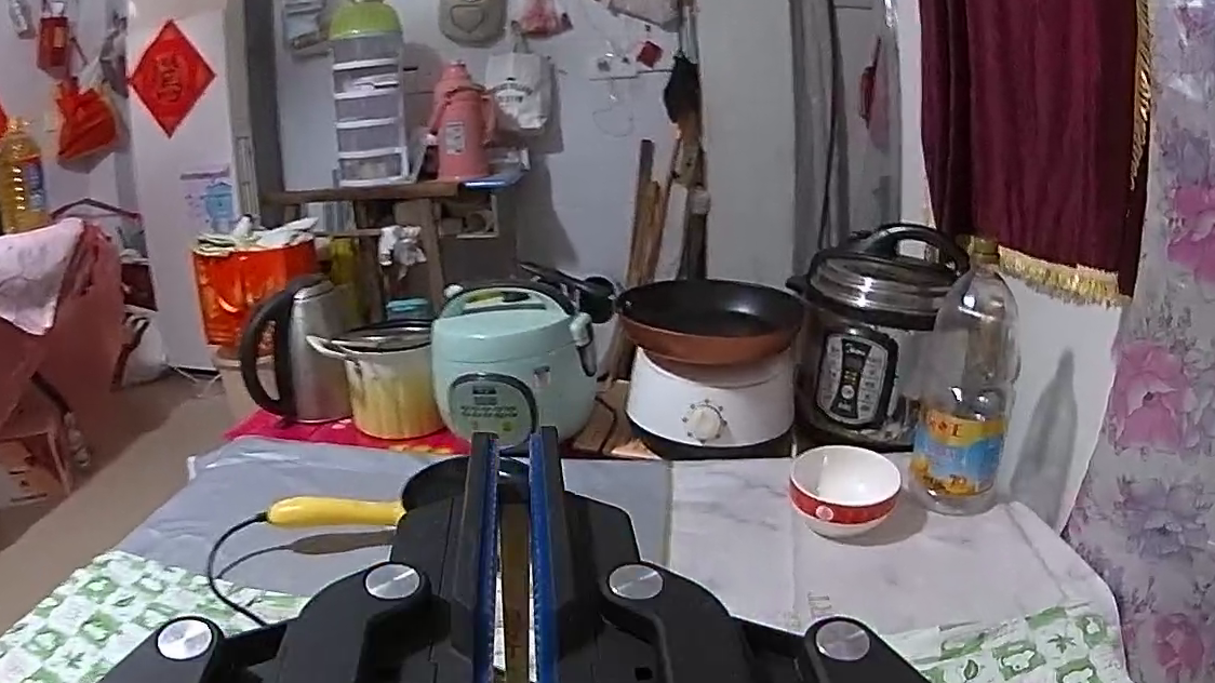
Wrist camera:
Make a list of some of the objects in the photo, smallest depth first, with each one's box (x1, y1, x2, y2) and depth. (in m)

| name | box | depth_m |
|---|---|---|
| clear plastic oil bottle | [909, 239, 1018, 513] | 0.557 |
| red and white bowl | [789, 445, 902, 537] | 0.580 |
| black electric pressure cooker | [788, 224, 969, 451] | 0.745 |
| white electric cooker | [626, 350, 795, 459] | 0.788 |
| mint green rice cooker | [431, 283, 596, 445] | 0.810 |
| brown frying pan | [617, 279, 805, 366] | 0.908 |
| yellow pot | [308, 326, 443, 440] | 0.918 |
| stainless steel electric kettle | [239, 274, 352, 423] | 1.011 |

